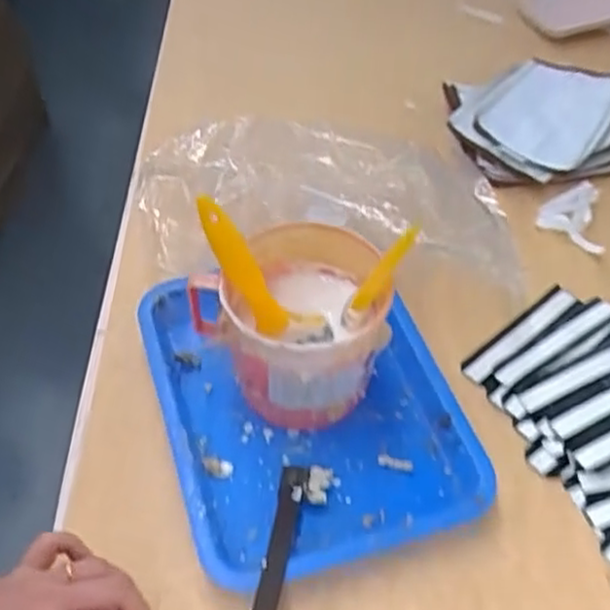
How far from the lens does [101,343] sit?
632 mm

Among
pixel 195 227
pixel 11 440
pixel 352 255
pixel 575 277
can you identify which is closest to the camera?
pixel 352 255

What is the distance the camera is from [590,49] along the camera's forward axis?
2.984 ft

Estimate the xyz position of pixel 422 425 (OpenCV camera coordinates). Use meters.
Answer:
(0.095, 0.097, 0.591)

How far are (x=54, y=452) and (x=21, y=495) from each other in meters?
0.10

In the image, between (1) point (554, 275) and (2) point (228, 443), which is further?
(1) point (554, 275)

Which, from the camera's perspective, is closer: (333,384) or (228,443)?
(333,384)

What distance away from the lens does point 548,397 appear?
59.7 cm

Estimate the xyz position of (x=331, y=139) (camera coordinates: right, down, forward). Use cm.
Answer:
(2.4, -15.3, 67.6)

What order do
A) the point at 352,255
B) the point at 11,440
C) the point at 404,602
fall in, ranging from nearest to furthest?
the point at 404,602, the point at 352,255, the point at 11,440

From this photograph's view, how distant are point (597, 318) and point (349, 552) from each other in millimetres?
312

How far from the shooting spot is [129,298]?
65.7 cm

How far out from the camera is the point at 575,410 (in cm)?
58.7

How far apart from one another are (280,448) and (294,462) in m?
0.01

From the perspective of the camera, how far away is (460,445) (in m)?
0.56

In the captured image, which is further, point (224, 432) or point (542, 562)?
point (224, 432)

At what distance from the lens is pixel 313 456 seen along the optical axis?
573 millimetres

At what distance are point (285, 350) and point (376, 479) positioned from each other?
14.3 centimetres

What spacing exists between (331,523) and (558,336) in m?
0.26

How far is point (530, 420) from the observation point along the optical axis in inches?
23.25

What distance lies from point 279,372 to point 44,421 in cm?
117.2

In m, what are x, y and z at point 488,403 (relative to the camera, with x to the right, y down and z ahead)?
(0.152, 0.081, 0.604)

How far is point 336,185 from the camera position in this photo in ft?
2.33
